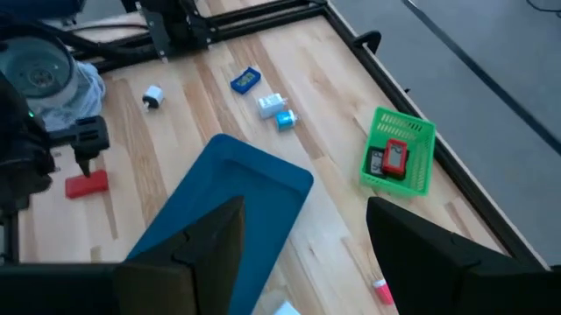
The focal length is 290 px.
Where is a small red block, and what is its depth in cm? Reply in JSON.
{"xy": [82, 185], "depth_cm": 48.9}
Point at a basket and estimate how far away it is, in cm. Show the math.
Position in the image: (398, 126)
Opposite edges: (366, 144), (431, 163)
Apparent size = √((431 - 366)² + (163 - 144)²) = 68 px
Real size ≈ 12.0 cm
Distance = focal length · real size / apparent size = 290 · 12.0 / 68 = 51.2 cm
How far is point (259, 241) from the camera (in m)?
0.464
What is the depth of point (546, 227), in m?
1.428
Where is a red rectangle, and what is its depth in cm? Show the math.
Position in the image: (394, 170)
Opposite edges: (384, 156), (405, 158)
Apparent size = √((405 - 384)² + (158 - 156)²) = 21 px
Real size ≈ 4.0 cm
Distance = focal length · real size / apparent size = 290 · 4.0 / 21 = 55.2 cm
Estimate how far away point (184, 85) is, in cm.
61.6
